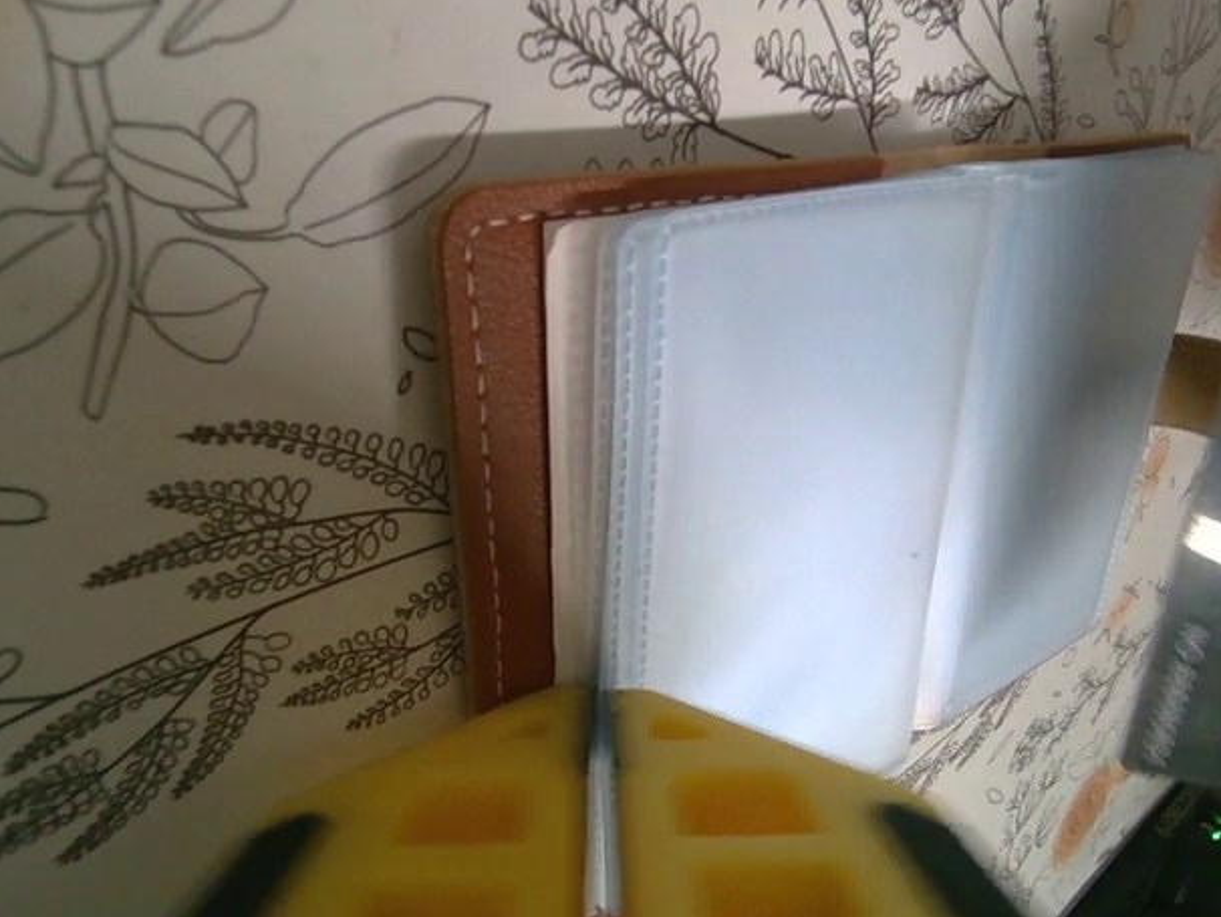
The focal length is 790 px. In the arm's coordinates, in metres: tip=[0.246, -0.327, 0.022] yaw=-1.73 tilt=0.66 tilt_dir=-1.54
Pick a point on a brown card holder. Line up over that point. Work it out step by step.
Brown card holder: pixel (490, 228)
Spot straight below the gripper: (569, 697)
Gap right in the picture ~ -0.010 m
Gap up in the picture ~ 0.058 m
Picture right, in the arm's axes = (cos(yaw), sin(yaw)) = (cos(-1.73), sin(-1.73)) = (-0.159, -0.987)
Picture up, in the arm's axes = (-sin(yaw), cos(yaw)) = (0.987, -0.159)
Move = gap right * picture right + gap up * picture up = -0.010 * (-0.159, -0.987) + 0.058 * (0.987, -0.159) = (0.059, 0.001) m
New position = tip + move = (0.246, -0.327) + (0.059, 0.001) = (0.305, -0.326) m
Length of the move = sqrt(0.059**2 + 0.001**2) = 0.059 m
Already lined up (within 0.02 m)? 0.059 >= 0.02, so no
